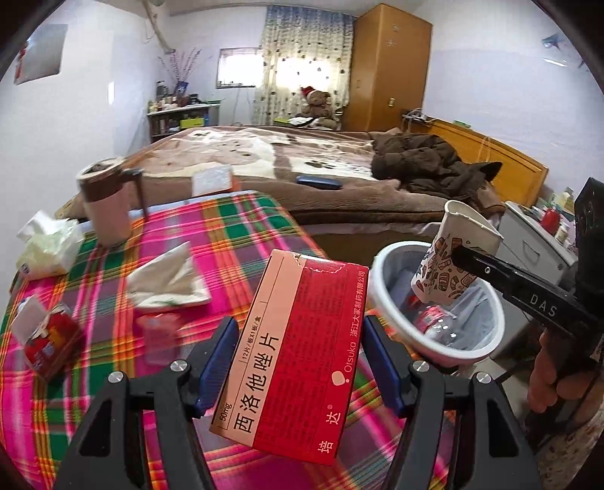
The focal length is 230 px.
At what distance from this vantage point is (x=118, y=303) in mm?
217

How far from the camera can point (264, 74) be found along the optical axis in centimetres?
186.3

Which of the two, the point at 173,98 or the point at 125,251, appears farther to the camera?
the point at 173,98

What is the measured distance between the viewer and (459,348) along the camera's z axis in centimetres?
27.0

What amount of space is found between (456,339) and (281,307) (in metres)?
0.312

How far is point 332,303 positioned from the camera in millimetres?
115

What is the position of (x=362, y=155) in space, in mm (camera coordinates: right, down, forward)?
(377, -626, 1239)

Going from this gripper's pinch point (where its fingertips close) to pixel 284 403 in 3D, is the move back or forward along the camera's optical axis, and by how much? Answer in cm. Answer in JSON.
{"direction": "back", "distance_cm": 4.5}

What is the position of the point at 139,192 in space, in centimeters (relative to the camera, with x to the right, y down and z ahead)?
(-24.3, -10.5, 28.2)

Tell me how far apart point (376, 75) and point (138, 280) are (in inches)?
85.36

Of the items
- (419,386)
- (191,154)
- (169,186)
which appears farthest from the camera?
(191,154)

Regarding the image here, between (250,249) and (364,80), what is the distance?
2.227 m

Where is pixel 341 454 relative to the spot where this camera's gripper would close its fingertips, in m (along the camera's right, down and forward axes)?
(0.034, 0.117, 0.003)

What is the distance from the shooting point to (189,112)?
1.840 m

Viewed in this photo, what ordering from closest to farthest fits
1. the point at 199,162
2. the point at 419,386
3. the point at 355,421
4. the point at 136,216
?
the point at 419,386, the point at 355,421, the point at 136,216, the point at 199,162

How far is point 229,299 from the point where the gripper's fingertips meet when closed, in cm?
14.3

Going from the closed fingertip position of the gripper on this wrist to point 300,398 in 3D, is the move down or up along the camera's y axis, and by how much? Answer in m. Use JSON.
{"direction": "down", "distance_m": 0.023}

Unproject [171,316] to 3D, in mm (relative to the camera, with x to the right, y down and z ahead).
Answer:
(-117, 50, 187)

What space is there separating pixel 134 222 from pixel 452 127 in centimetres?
189.9

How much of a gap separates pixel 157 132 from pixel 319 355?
264.9cm

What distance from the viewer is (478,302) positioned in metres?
0.318

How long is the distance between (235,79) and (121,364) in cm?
280.2

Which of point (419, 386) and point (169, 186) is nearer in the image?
point (419, 386)

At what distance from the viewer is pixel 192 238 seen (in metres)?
0.330

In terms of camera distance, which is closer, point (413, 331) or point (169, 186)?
point (413, 331)

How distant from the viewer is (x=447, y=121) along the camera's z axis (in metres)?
1.313

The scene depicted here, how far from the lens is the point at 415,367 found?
0.234ft
